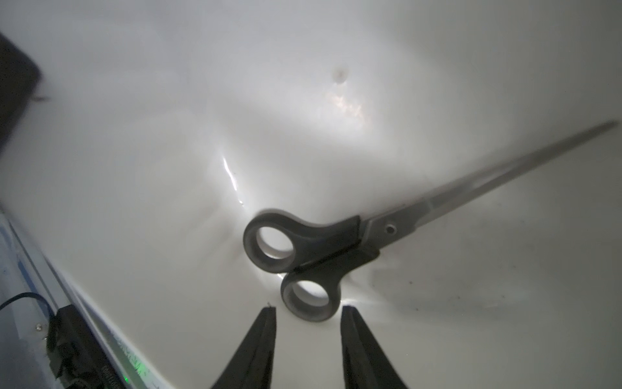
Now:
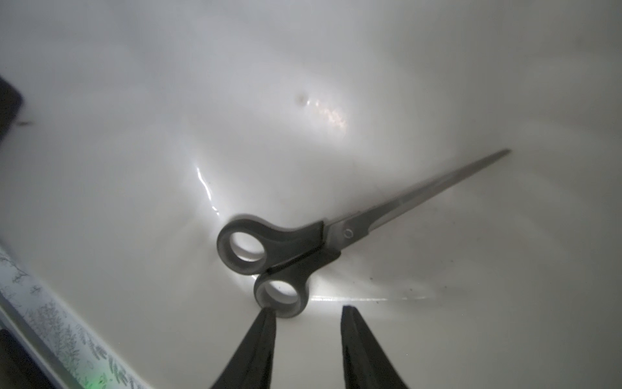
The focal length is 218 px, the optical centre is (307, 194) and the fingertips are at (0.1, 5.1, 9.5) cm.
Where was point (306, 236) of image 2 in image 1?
[340, 232]
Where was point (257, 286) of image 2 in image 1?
[284, 285]
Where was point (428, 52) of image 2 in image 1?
out of view
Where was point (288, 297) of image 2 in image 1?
[318, 299]
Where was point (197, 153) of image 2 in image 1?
[223, 139]
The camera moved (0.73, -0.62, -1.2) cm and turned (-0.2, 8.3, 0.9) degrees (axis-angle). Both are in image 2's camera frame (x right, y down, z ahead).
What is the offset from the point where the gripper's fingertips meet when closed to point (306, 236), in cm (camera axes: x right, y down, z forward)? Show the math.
Same point in image 1: (340, 232)
Lens distortion: small
Without the rotation = (340, 232) rotated by (0.2, -8.3, -0.9) degrees = (309, 231)
Shift in y = 231 − 236 = -5 px, too small to triangulate
Depth ≈ 11.6 cm
Right of the camera = (x − centre x) × depth / focal length = (306 − 307) × 11.6 / 218 = -0.1 cm
Down from the camera = (y − centre y) × depth / focal length = (236 − 194) × 11.6 / 218 = 2.2 cm
Offset = (right, down, depth) − fingertips = (-0.1, 2.2, 11.6) − (0.1, 5.1, 9.5) = (-0.2, -2.9, 2.1) cm
If I closed now, would that point be between the fingertips? no
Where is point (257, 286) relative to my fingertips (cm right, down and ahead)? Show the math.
Same point in image 1: (284, 285)
Lens distortion: small
Without the rotation = (284, 285) rotated by (0.2, -8.3, -0.9) degrees = (253, 287)
Shift in x = 253 − 257 = -4 px, too small to triangulate
Depth ≈ 13.4 cm
Right of the camera ≈ -3.1 cm
Down from the camera ≈ 5.2 cm
Offset = (right, down, depth) − fingertips = (-3.1, 5.2, 13.4) − (0.1, 5.1, 9.5) = (-3.2, 0.1, 3.9) cm
If I closed now, would that point be between the fingertips? no
